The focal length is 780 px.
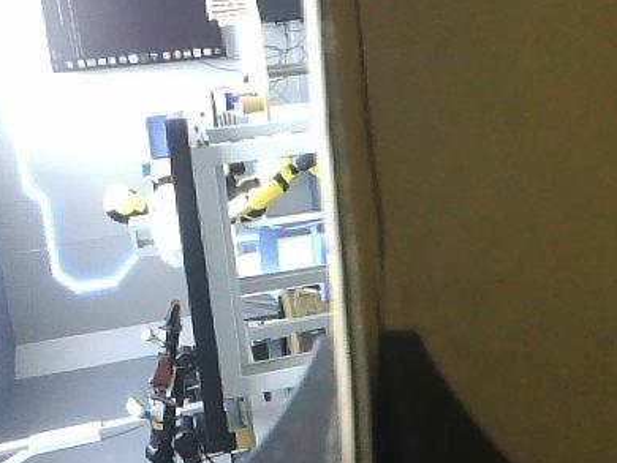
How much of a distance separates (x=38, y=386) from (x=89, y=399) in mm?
424

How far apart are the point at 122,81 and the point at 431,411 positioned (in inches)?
209.88

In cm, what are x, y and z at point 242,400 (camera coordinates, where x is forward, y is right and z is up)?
(213.1, -17.2, -44.8)

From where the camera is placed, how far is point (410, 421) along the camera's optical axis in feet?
0.29

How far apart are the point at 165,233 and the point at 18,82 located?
2821 mm

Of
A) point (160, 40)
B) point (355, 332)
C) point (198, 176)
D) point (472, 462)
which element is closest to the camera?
point (472, 462)

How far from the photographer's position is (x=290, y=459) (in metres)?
0.08

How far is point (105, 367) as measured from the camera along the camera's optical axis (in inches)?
223.63

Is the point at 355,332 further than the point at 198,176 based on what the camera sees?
No

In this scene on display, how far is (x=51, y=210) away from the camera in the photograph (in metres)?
5.43

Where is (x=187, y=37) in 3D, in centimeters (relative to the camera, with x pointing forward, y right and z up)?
(509.1, -78.4, 126.8)

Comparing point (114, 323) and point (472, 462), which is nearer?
point (472, 462)

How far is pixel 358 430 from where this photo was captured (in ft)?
0.31

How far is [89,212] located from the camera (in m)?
5.46

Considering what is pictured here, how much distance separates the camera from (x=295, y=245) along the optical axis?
454.2 cm

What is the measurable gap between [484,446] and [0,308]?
5.82m

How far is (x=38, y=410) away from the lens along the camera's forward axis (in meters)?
5.27

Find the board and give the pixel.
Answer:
[608,130]
